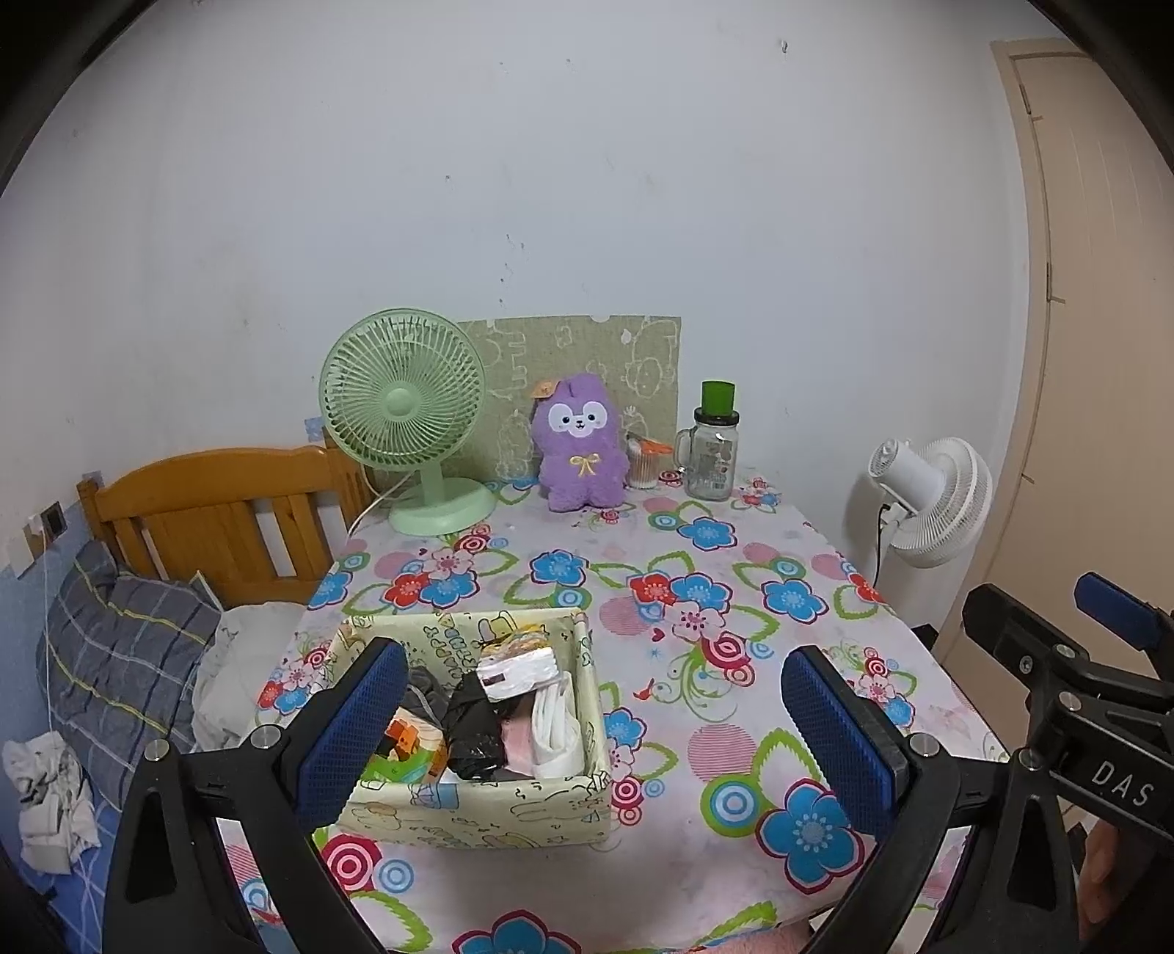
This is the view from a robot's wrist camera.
From the camera's viewpoint, on which side of the green lid is the white floor fan at column 929, row 499 not located: right or left? left
If a divider is placed between the green lid and the white floor fan at column 929, row 499, on which side of it in the image does the white floor fan at column 929, row 499 end up, left or right? right
